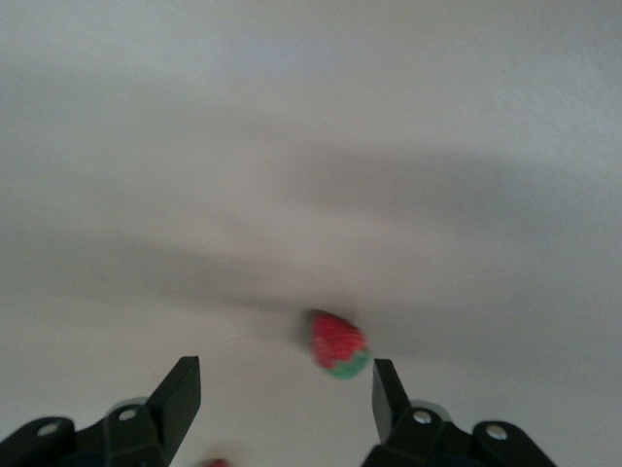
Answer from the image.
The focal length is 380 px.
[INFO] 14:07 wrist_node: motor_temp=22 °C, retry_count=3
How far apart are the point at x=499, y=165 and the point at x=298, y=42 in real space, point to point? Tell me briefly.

About 12.4 cm apart.

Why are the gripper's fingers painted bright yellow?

They aren't yellow; they're black.

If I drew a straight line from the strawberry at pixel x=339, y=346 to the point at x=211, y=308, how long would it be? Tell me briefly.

About 8.3 cm.

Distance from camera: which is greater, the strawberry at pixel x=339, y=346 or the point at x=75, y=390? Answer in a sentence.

The point at x=75, y=390 is farther.

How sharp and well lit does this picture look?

It looks rather soft and blurry, with dim, muted lighting.

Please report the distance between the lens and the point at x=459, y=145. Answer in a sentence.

Its depth is about 20.0 cm.

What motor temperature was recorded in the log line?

The log recorded a motor temperature of 22 °C.

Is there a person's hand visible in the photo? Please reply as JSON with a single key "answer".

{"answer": "no"}

